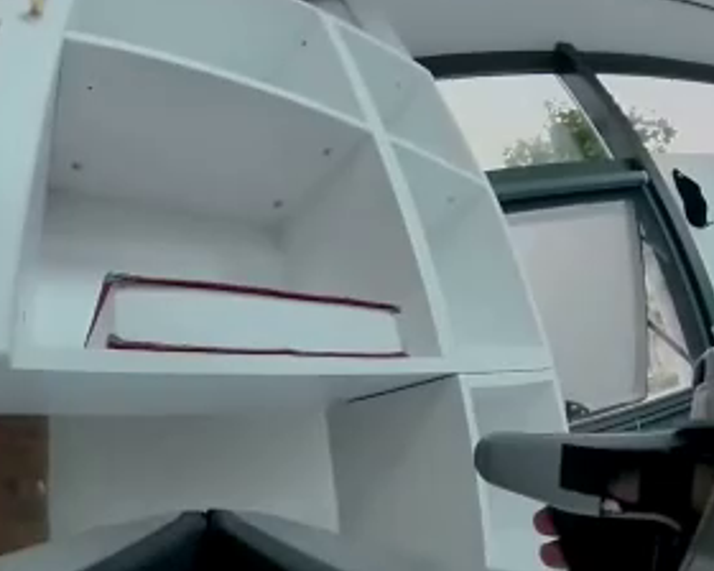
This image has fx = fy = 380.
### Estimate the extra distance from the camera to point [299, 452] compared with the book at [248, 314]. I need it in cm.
It's 63 cm farther away.

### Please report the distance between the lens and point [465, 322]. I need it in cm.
Close to 76 cm.

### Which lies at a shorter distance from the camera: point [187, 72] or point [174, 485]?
I'd say point [187, 72].

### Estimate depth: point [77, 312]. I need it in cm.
Its depth is about 40 cm.

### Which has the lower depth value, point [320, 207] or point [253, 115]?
Looks like point [253, 115].

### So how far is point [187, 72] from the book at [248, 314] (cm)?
My estimate is 29 cm.

